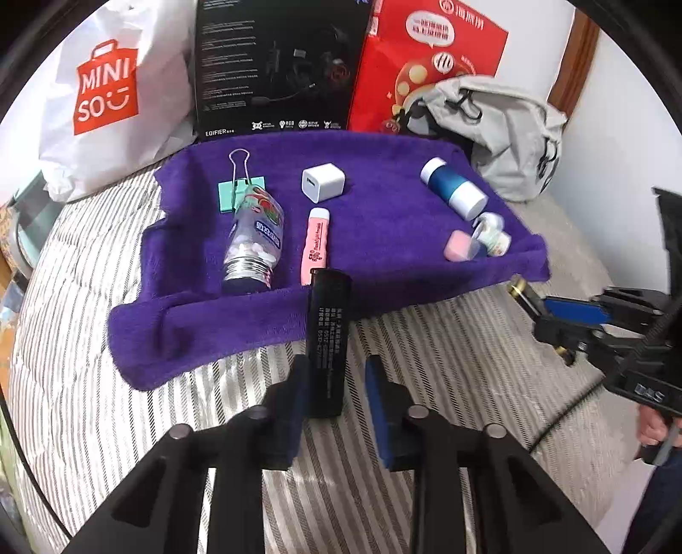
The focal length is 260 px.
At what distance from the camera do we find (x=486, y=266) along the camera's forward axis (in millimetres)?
174

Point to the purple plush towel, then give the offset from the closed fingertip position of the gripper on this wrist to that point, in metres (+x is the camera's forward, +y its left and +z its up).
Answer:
(383, 212), offset (0.102, -0.044, 0.112)

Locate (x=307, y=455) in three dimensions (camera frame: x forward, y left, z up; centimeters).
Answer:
(12.3, 1.6, -8.7)

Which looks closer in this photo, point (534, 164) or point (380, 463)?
point (380, 463)

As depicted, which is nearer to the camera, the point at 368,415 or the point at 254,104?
the point at 368,415

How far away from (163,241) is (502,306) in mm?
271

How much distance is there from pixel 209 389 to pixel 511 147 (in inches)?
16.61

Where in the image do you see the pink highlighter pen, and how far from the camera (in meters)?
[314, 245], 0.182 meters

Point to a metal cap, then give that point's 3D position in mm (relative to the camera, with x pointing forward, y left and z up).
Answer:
[248, 270], at (141, 50, 14)

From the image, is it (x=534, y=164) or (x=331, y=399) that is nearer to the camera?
(x=331, y=399)

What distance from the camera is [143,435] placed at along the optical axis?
0.355 feet

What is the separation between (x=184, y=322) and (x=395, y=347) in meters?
0.128

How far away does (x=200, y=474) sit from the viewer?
58 millimetres

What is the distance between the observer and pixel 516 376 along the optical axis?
164 mm

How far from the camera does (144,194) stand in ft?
0.718

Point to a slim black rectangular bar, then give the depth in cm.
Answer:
[327, 341], 12.6 cm

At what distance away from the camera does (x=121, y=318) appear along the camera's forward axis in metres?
0.101

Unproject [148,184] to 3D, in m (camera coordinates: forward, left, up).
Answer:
(0.229, 0.221, 0.131)

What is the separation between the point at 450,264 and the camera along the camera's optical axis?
16.4 cm

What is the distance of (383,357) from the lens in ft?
0.531

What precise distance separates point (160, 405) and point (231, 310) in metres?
0.080
